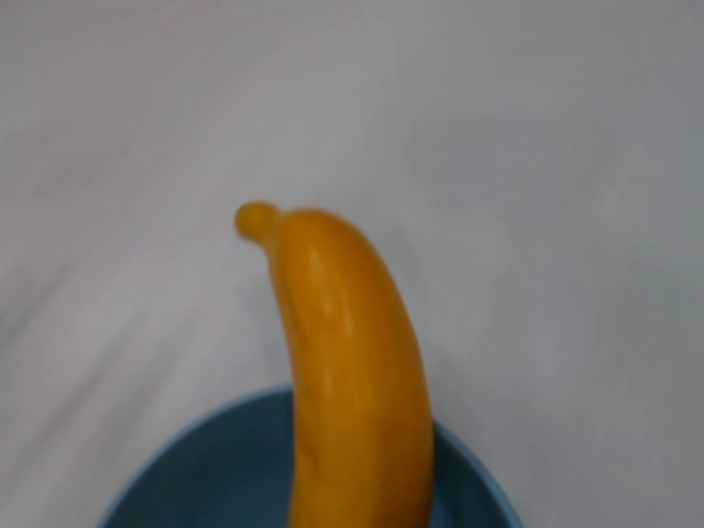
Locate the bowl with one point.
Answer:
[209, 472]

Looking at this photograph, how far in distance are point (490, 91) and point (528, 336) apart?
0.15 m

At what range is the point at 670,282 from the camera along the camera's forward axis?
0.28m

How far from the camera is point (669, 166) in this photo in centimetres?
31.1

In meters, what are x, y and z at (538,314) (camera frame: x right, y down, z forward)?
(0.077, 0.021, 0.289)

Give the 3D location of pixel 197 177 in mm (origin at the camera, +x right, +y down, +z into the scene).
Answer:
(-97, -53, 400)

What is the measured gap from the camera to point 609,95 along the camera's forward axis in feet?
1.13

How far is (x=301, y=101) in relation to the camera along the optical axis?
0.41m

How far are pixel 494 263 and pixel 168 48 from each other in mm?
304

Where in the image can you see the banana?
(352, 363)

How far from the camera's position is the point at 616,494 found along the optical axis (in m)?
0.24

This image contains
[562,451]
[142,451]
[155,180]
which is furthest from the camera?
[155,180]

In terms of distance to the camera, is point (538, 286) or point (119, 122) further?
point (119, 122)

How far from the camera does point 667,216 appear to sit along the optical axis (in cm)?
29.7

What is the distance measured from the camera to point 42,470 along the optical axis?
316mm

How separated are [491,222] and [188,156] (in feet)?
0.65

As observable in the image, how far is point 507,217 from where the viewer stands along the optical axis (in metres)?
0.32

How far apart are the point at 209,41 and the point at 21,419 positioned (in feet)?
0.91

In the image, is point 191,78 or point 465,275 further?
point 191,78
